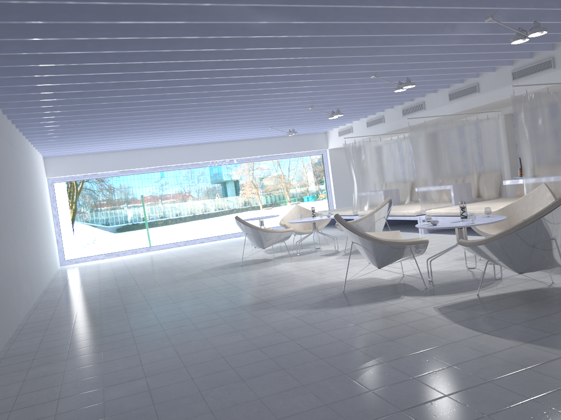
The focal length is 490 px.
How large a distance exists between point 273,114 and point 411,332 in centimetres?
631

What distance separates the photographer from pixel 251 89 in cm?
692

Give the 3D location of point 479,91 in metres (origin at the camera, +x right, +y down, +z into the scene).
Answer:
(3.25, -1.95, 7.96)

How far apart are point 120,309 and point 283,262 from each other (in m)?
2.57

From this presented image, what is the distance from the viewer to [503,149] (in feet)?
29.3

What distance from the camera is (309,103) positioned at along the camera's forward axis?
8.39 meters

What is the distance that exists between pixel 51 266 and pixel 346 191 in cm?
764

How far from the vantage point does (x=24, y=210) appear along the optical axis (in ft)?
22.2

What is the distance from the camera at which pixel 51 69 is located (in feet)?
15.5

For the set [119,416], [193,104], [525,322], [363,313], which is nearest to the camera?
[119,416]

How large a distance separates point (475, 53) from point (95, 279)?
6565 millimetres

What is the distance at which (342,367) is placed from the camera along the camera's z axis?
277 centimetres

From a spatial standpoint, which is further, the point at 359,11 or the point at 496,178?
the point at 496,178

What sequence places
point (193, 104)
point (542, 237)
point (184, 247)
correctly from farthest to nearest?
point (184, 247) > point (193, 104) > point (542, 237)

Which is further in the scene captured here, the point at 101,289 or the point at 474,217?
the point at 101,289

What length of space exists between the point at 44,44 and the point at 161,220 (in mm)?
9526

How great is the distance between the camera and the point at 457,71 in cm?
734

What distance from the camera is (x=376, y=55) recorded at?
18.5ft

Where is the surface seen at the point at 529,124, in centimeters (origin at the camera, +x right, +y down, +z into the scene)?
(318, -109, 621)

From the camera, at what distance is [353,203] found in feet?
33.9

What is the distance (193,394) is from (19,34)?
9.78 feet

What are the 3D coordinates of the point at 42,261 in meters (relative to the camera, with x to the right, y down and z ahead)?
(-3.87, 0.83, 7.89)

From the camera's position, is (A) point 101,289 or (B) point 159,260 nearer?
(A) point 101,289
